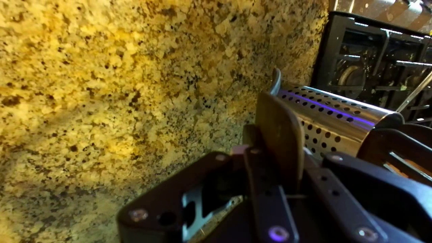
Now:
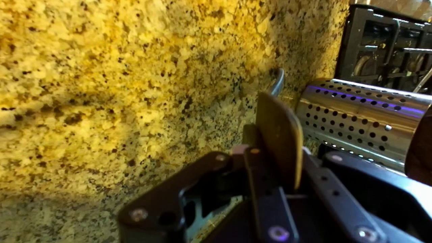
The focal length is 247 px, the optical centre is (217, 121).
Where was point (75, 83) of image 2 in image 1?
[12, 67]
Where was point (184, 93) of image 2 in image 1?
[131, 87]
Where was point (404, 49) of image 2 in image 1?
[397, 62]
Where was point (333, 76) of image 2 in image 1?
[309, 83]
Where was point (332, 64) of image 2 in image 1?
[308, 71]
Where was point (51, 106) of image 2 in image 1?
out of view
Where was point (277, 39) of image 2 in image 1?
[239, 41]
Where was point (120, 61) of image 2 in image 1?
[60, 51]
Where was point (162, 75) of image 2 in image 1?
[106, 67]
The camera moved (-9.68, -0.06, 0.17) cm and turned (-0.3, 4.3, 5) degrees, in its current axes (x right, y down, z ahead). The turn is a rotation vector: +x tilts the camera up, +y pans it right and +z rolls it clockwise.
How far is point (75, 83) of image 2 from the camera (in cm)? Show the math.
In image 1: (12, 67)
Lens distortion: small
With the camera's turn undone = (12, 67) rotated by (0.3, -4.3, -5) degrees = (-26, 82)
Shift in x = -26 - 75 = -101 px
Pixels from centre = -26 - 217 = -243 px
Depth = (focal length × move right - pixels from centre × move ahead) / shift = (247 × (-9.68) - (-243) × 0.17) / (-101) = (-2390.96 - (-41.31)) / (-101) = -2349.65 / (-101) = 23.3 cm
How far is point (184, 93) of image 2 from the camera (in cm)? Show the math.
In image 1: (131, 87)
Lens distortion: small
With the camera's turn undone = (131, 87) rotated by (0.3, -4.3, -5) degrees = (107, 93)
Shift in x = 107 - 184 = -77 px
Pixels from centre = 107 - 217 = -110 px
Depth = (focal length × move right - pixels from centre × move ahead) / shift = (247 × (-9.68) - (-110) × 0.17) / (-77) = (-2390.96 - (-18.7)) / (-77) = -2372.26 / (-77) = 30.8 cm
